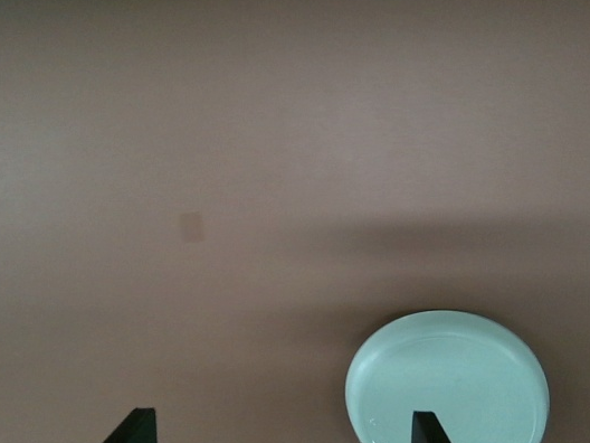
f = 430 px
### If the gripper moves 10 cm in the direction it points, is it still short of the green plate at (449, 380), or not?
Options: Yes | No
Yes

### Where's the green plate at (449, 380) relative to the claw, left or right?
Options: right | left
right

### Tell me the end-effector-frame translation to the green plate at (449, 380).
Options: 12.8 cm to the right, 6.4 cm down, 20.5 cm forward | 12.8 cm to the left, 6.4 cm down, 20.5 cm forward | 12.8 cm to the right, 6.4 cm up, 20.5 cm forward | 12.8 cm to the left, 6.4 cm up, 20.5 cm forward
12.8 cm to the right, 6.4 cm down, 20.5 cm forward

